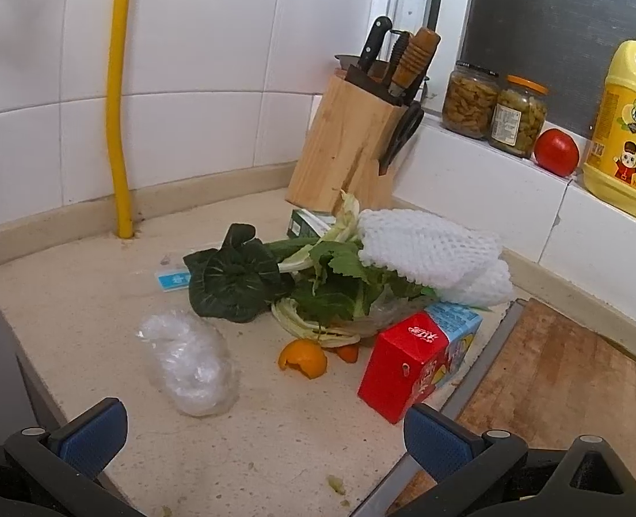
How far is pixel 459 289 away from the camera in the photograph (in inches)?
13.35

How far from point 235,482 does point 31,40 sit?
0.459 m

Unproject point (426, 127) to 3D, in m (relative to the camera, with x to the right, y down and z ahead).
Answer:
(0.171, -0.205, 0.635)

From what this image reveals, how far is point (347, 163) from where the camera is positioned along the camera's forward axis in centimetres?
60.8

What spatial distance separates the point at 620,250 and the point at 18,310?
0.725m

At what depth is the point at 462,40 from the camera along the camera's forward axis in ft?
2.192

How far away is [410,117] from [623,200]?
31.9 centimetres

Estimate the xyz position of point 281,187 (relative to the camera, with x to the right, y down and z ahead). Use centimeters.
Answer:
(-6.2, -12.6, 74.9)

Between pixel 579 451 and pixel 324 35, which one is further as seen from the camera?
pixel 324 35

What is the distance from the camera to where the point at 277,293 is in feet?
1.289

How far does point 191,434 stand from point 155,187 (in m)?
0.382

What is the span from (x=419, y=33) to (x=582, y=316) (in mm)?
437

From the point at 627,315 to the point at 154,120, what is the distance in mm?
702

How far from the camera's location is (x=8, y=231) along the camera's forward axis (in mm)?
391

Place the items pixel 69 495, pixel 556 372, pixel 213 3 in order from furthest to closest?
1. pixel 213 3
2. pixel 556 372
3. pixel 69 495

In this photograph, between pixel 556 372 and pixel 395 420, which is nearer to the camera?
pixel 395 420

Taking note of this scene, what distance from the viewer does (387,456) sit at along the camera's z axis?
0.926 ft

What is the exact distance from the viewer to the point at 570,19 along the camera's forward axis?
0.551 m

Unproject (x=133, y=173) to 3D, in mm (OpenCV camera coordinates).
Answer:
(-236, -116, 520)

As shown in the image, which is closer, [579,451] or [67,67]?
[579,451]

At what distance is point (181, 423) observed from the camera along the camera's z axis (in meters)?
0.271

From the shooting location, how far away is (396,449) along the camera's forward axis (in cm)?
28.8

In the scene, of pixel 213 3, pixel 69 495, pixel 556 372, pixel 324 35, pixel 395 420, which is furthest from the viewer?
pixel 324 35
